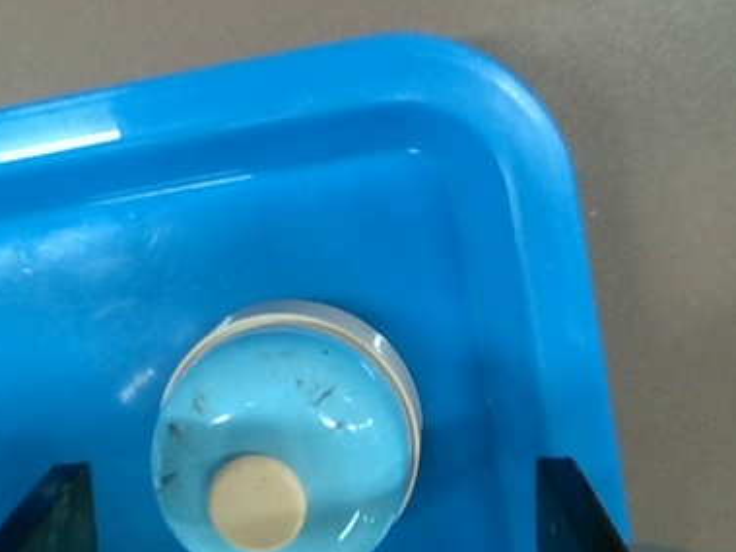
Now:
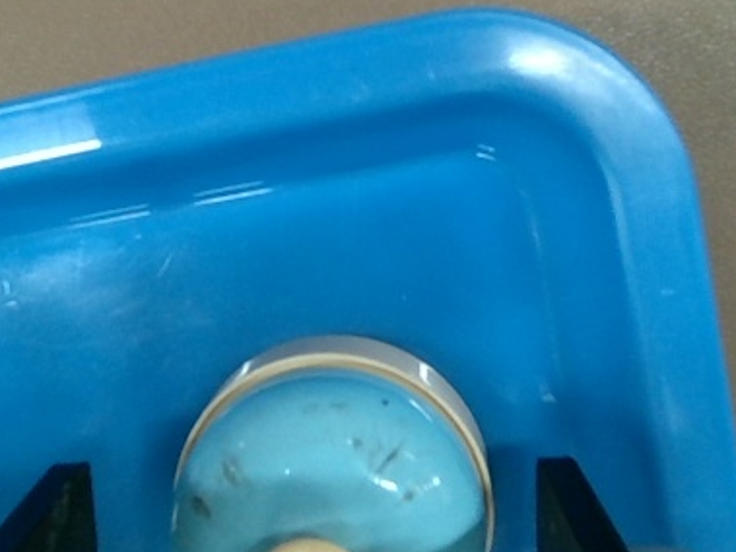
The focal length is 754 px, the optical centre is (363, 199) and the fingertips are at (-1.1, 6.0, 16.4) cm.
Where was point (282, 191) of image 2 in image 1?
[256, 178]
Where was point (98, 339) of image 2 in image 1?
[98, 300]
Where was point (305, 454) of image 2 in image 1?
[258, 391]
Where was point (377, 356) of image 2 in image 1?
[325, 317]
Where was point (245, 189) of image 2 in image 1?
[225, 176]
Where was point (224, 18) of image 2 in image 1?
[205, 33]
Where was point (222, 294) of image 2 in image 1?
[202, 264]
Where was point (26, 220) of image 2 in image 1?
[39, 201]
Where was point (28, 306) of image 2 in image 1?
[40, 272]
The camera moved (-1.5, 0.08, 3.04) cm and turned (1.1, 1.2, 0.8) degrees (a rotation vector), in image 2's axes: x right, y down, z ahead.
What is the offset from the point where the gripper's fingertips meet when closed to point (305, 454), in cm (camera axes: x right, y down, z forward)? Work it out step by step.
In image 1: (258, 391)
Lens distortion: small
Without the rotation = (258, 391) rotated by (-1.1, -1.2, -0.8) degrees = (244, 409)
Shift in x = 244 - 305 = -61 px
Pixels from centre = 244 - 363 = -119 px
Depth = (focal length · move right - pixels from centre · move ahead) / shift = (754 · (-1.5) - (-119) · 3.04) / (-61) = (-1131 - (-361.76)) / (-61) = -769.24 / (-61) = 12.6 cm
Right of the camera = (x - centre x) · depth / focal length = (305 - 363) · 12.6 / 754 = -1.0 cm
Down from the camera = (y - centre y) · depth / focal length = (454 - 199) · 12.6 / 754 = 4.3 cm
From the fingertips = (right, down, depth) - fingertips = (-1.0, 4.3, 12.6) - (-1.1, 6.0, 16.4) = (0.1, -1.7, -3.8) cm
Between the fingers? no
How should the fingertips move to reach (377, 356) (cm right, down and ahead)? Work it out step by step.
In image 1: (325, 317)
Lens distortion: small
Without the rotation = (325, 317) rotated by (-1.1, -1.2, -0.8) degrees = (311, 333)
Shift in x = 311 - 377 = -66 px
Pixels from centre = 311 - 363 = -52 px
Depth = (focal length · move right - pixels from centre · move ahead) / shift = (754 · (-1.5) - (-52) · 3.04) / (-66) = (-1131 - (-158.08)) / (-66) = -972.92 / (-66) = 14.7 cm
Right of the camera = (x - centre x) · depth / focal length = (377 - 363) · 14.7 / 754 = 0.3 cm
Down from the camera = (y - centre y) · depth / focal length = (356 - 199) · 14.7 / 754 = 3.1 cm
From the fingertips = (right, down, depth) - fingertips = (0.3, 3.1, 14.7) - (-1.1, 6.0, 16.4) = (1.4, -2.9, -1.7) cm
Between the fingers? no
